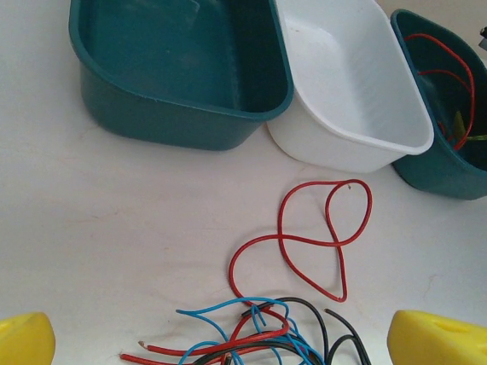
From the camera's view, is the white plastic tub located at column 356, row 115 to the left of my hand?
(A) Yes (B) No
(B) No
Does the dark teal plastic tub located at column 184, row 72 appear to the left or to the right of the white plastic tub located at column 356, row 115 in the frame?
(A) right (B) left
(B) left
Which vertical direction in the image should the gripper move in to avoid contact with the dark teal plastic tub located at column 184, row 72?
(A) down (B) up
(A) down
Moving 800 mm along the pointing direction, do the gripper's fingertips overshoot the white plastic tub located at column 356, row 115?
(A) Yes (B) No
(A) Yes
